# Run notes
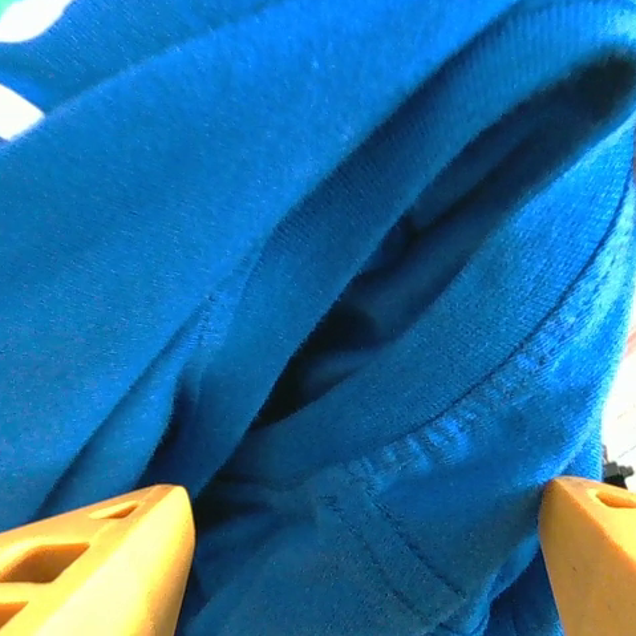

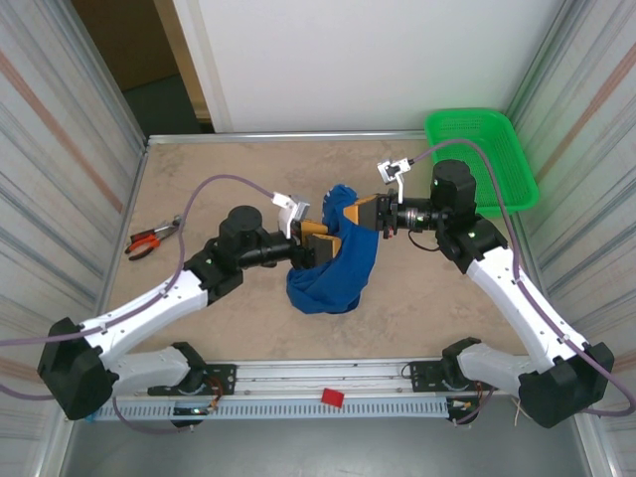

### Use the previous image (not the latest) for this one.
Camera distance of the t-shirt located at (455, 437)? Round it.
8 cm.

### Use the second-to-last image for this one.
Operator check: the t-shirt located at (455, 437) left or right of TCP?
Right.

